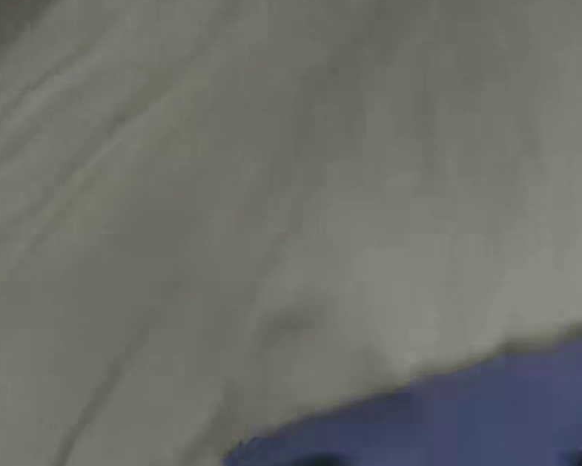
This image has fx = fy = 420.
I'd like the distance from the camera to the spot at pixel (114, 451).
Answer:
168 millimetres
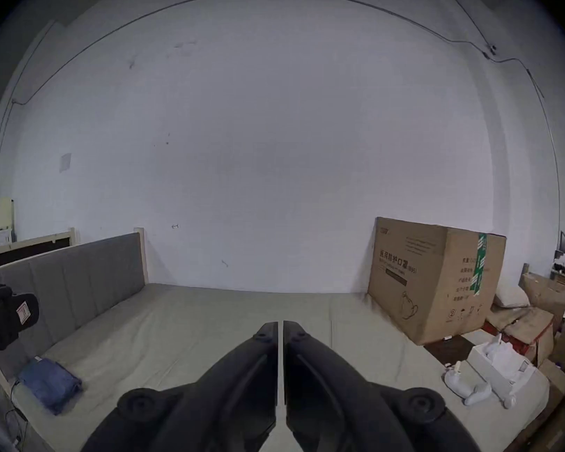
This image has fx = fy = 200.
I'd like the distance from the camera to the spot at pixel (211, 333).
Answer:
683 millimetres
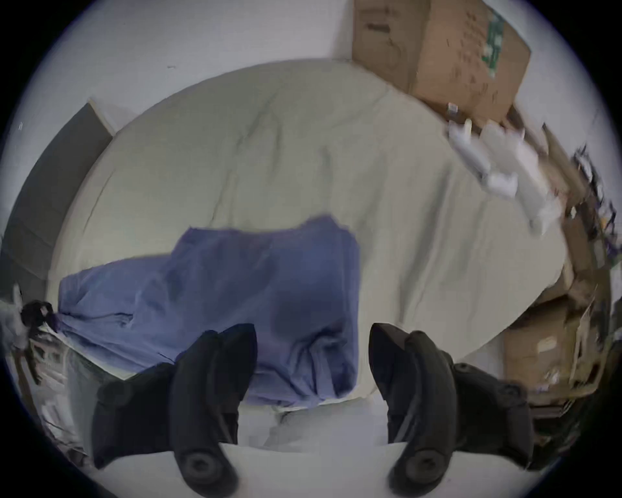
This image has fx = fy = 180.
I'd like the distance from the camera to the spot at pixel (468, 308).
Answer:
162 millimetres
